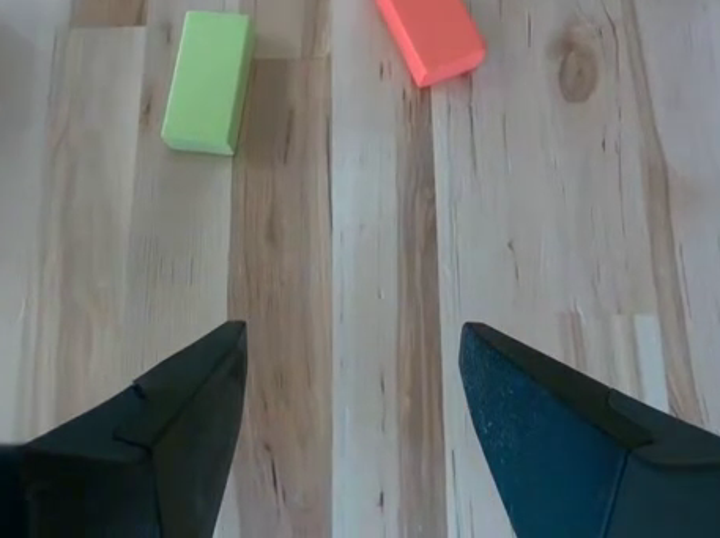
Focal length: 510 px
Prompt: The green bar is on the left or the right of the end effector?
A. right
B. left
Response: B. left

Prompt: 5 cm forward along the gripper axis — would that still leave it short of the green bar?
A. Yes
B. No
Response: A. Yes

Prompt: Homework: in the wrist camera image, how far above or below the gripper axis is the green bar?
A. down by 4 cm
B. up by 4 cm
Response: B. up by 4 cm

